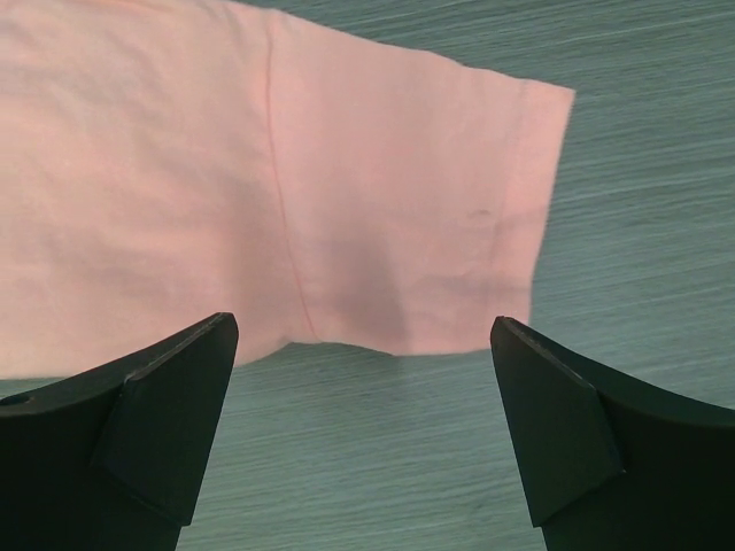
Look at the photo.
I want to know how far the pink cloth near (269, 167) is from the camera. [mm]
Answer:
252 mm.
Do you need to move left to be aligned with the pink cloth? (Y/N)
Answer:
Y.
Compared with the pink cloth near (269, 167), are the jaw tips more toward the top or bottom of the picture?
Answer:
Bottom.
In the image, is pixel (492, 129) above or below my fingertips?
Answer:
Above.
